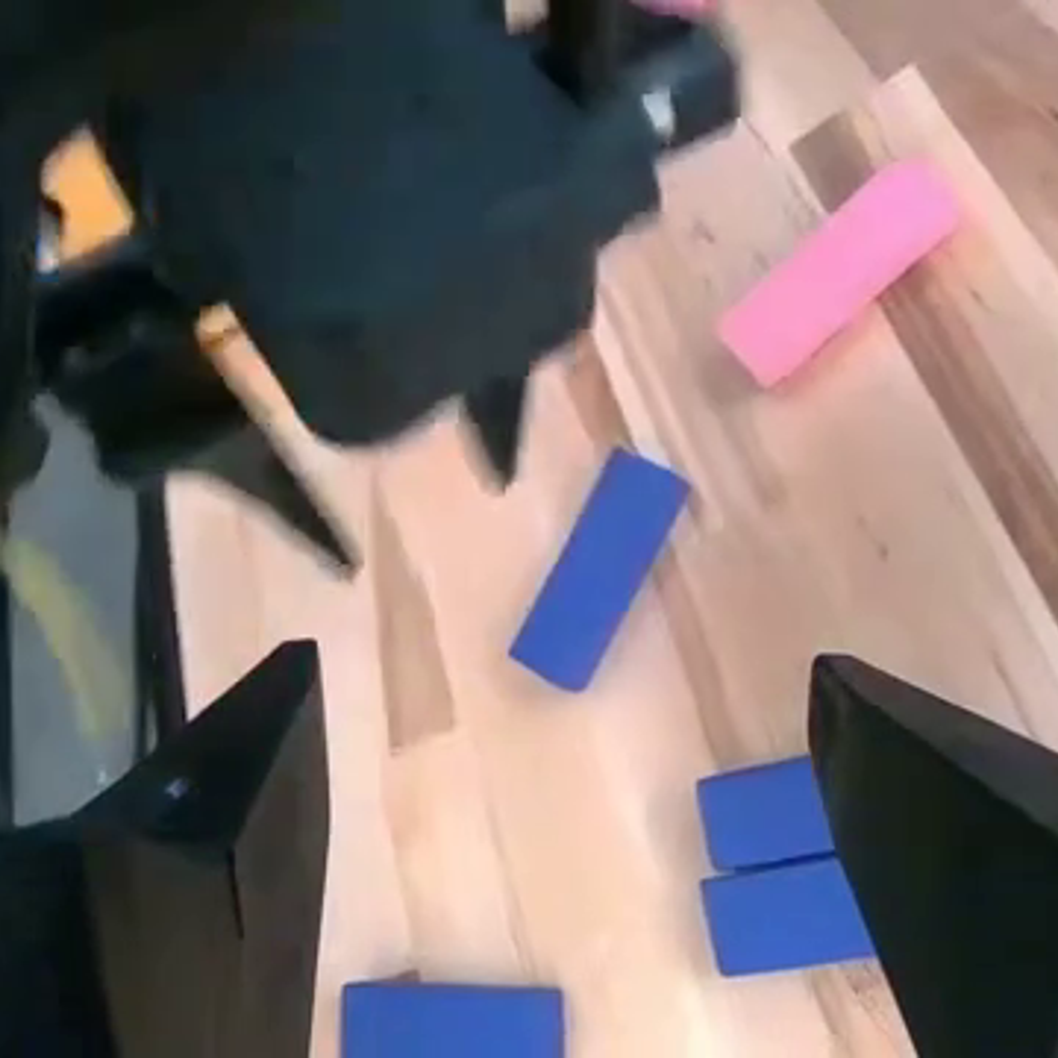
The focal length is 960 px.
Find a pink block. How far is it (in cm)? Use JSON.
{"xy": [897, 218], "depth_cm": 27.7}
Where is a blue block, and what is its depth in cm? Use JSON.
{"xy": [636, 501], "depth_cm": 30.2}
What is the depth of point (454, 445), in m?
0.364
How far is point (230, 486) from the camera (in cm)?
19.6
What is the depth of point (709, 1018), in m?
0.258
